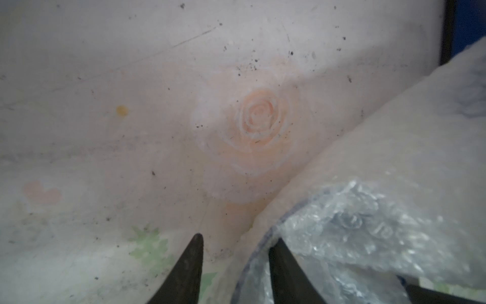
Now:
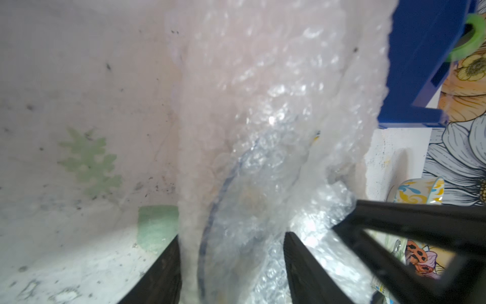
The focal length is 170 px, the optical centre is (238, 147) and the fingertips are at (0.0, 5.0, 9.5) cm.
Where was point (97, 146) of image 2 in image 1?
[153, 236]
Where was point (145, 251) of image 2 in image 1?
out of view
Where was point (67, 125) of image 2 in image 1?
[132, 225]
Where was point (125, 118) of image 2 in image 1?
[170, 209]
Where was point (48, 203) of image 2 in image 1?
[126, 284]
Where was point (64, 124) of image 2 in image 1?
[130, 224]
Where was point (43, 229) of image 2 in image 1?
[126, 303]
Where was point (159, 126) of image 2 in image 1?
[197, 208]
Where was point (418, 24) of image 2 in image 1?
out of view
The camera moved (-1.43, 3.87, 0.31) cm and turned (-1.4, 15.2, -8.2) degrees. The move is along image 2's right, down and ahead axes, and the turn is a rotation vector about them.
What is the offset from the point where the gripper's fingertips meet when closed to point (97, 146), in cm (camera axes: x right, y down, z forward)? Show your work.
In image 1: (153, 236)
Lens distortion: small, but non-square pixels can throw off triangulation
Depth ≈ 8.3 cm
Right of the camera = (x − centre x) × depth / focal length = (97 − 238) × 8.3 / 170 = -6.9 cm
Down from the camera = (y − centre y) × depth / focal length = (146 − 147) × 8.3 / 170 = 0.0 cm
Offset = (right, down, depth) − fingertips = (-6.9, 0.0, 8.3) − (0.0, 5.0, 9.5) = (-6.9, -5.0, -1.2) cm
Between the fingers? no
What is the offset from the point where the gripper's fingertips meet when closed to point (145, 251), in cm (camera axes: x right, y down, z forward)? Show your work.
In image 1: out of view, so can't triangulate
Depth ≈ 10.3 cm
Right of the camera ≈ -5.6 cm
Down from the camera ≈ 5.9 cm
Offset = (right, down, depth) − fingertips = (-5.6, 5.9, 10.3) − (0.0, 5.0, 9.5) = (-5.6, 0.9, 0.8) cm
Between the fingers? no
